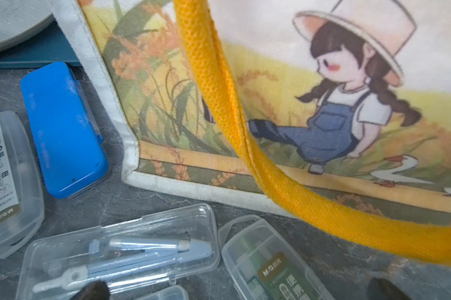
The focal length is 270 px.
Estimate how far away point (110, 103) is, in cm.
19.0
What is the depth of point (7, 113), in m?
0.26
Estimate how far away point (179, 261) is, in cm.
18.6
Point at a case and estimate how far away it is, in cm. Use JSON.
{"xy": [161, 247], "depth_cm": 19.2}
